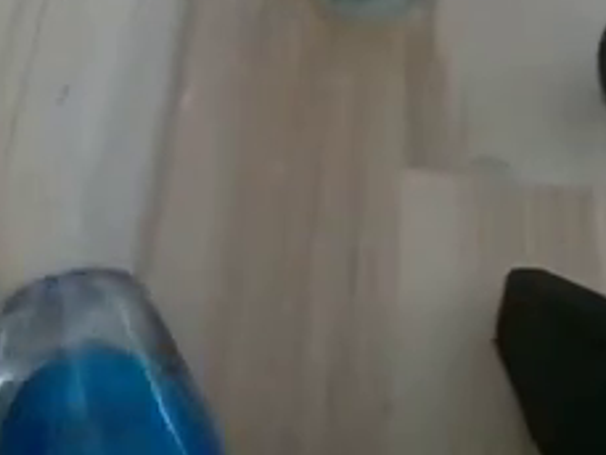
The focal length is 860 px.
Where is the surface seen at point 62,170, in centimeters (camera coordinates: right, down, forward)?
(-3.5, -0.8, 11.9)

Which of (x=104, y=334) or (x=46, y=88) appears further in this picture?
(x=46, y=88)

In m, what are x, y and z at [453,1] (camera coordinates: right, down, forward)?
(0.024, -0.036, 0.139)

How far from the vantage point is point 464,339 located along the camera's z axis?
0.384 ft

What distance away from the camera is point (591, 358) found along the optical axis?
9.4 cm

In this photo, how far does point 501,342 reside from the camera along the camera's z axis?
0.11 metres

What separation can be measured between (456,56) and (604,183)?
0.093 feet

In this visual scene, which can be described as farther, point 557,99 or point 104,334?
point 557,99

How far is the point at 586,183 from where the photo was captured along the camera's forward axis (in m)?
0.13

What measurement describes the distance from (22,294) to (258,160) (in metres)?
0.04

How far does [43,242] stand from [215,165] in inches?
1.05

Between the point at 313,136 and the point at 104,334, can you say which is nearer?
the point at 104,334

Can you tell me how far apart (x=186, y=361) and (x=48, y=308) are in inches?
0.74

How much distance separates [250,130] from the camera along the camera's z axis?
12.6 cm

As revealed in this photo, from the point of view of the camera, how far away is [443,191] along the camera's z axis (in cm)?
12.5

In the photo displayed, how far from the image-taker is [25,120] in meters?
0.12

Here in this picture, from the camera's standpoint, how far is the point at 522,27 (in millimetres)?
138

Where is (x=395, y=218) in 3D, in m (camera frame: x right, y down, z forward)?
(0.012, -0.002, 0.123)

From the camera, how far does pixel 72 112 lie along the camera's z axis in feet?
0.41

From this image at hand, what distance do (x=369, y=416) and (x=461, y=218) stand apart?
3.1 cm
